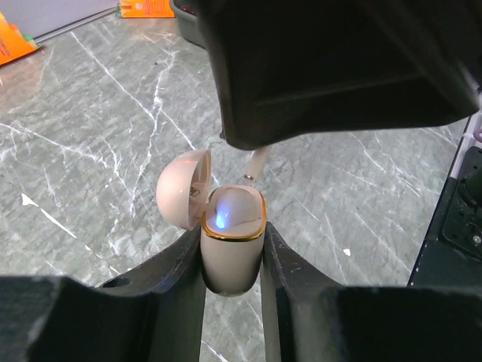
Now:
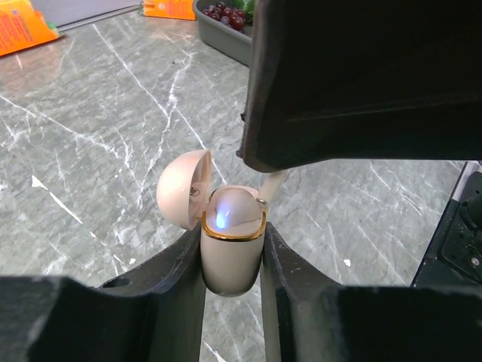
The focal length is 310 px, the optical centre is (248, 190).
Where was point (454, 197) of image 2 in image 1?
[452, 175]
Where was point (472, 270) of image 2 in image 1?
[474, 248]
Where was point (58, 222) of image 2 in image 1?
[52, 238]
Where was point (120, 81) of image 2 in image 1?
[103, 88]
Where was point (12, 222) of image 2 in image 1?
[6, 242]
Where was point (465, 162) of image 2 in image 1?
[460, 137]
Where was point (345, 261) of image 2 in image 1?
[344, 251]
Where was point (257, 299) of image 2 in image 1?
[258, 298]
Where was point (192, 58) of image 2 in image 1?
[175, 57]
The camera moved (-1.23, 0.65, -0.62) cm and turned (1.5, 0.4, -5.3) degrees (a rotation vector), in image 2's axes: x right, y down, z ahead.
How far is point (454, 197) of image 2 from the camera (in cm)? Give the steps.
Same point in image 1: (452, 175)
Lens distortion: small
With the camera's turn undone = (452, 175) rotated by (-1.5, -0.4, 5.3) degrees = (449, 202)
Disparity in x = 449 − 454 = -5 px, too small to triangulate
Depth by eye ≈ 45.5 cm
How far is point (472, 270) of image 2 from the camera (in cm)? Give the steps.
Same point in image 1: (474, 248)
Lens distortion: small
With the camera's turn undone = (474, 248) rotated by (-1.5, -0.4, 5.3) degrees = (465, 277)
Disparity in x = 465 − 472 = -7 px, too small to triangulate
Depth by eye ≈ 37.2 cm
